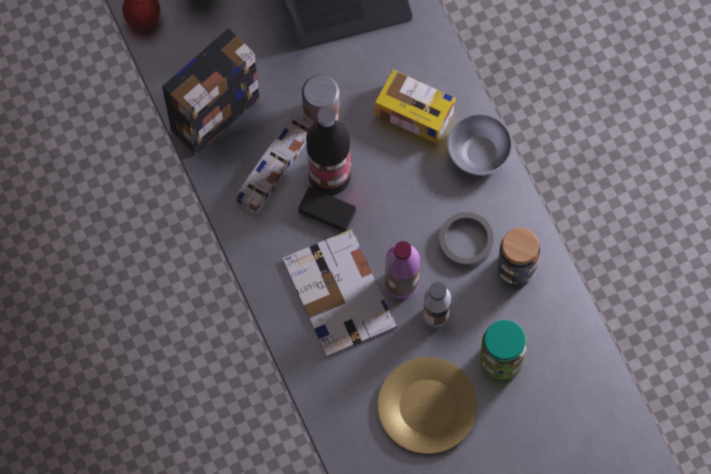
Query: What distance separates the box seen at x=211, y=91 from the camera (centimetres)? Digits only.
Result: 461
Query: What's the camera depth reading for the can seen at x=319, y=97 (centimetres)? Digits only.
Result: 471
Query: From the camera's point of view, is the bottle seen at x=436, y=304 or the spot at x=1, y=266 farther away?
Result: spot at x=1, y=266
Query: From this vantage point, how far off is the jar seen at x=518, y=256 (centimetres)? Digits only.
Result: 461
Query: Kindly provide the distance between the bottle seen at x=436, y=304 and the jar seen at x=518, y=256. Report lengths in centimetres. Digits only.
Result: 17
Query: How far is the spot at x=469, y=389 from me, looking through this camera (centimetres)? Digits only.
Result: 465
